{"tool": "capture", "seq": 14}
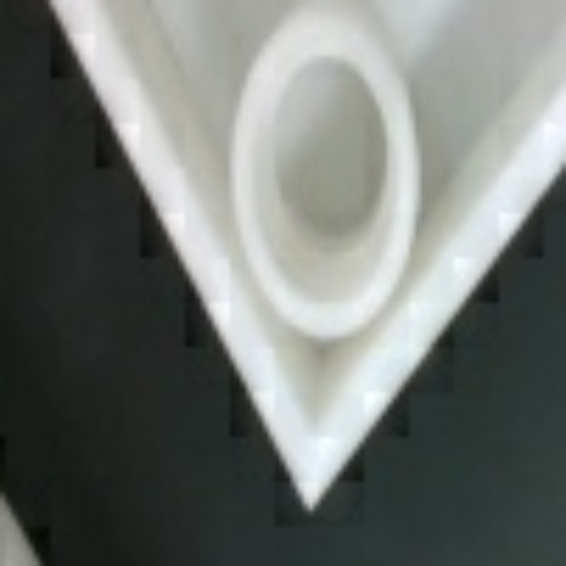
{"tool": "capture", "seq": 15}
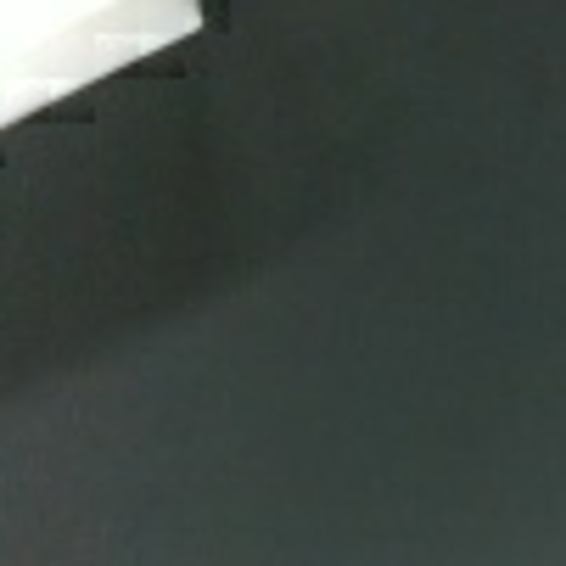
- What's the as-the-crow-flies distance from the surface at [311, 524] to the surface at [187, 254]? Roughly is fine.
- About 4 centimetres.
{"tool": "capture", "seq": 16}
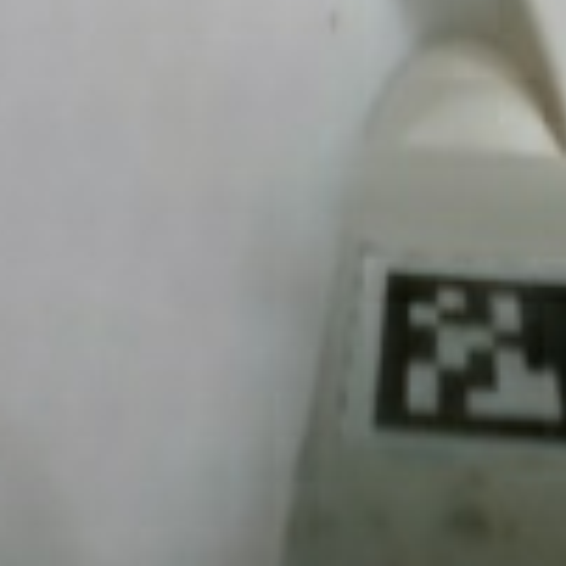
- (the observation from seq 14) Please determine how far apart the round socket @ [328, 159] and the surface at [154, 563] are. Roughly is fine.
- Around 6 centimetres, point to point.
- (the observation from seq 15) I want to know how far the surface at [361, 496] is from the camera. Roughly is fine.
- I'd estimate 20 centimetres.
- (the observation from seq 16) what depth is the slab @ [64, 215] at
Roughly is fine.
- About 15 centimetres from the camera.
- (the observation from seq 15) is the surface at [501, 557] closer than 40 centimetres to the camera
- yes
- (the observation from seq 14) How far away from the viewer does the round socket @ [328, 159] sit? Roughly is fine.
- Estimated at 18 centimetres.
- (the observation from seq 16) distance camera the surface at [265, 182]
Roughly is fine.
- I'd estimate 14 centimetres.
